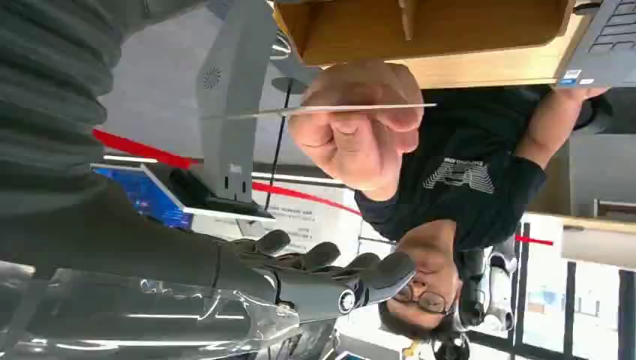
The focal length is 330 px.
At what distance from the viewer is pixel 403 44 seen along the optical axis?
0.811 ft

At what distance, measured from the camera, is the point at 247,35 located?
128.8 centimetres

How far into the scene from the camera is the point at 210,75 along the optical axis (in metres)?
1.28

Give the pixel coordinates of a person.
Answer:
(355, 127)

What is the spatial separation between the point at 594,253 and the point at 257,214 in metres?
2.53

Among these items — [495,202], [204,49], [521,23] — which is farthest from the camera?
[204,49]

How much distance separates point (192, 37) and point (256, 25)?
705 millimetres

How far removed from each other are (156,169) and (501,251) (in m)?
1.60

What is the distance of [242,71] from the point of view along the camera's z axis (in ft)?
4.21

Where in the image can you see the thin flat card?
(331, 110)

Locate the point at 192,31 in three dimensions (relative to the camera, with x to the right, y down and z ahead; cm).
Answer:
(-69.3, -83.1, 176.9)

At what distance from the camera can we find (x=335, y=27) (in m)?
0.28

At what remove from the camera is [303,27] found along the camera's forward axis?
0.28 m

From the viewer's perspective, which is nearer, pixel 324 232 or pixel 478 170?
pixel 478 170

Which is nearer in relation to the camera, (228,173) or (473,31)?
(473,31)

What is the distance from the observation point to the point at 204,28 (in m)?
1.73

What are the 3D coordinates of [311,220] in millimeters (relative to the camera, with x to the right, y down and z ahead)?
(-103, 559, 4811)

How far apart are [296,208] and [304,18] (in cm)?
455.3

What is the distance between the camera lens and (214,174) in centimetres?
116.2
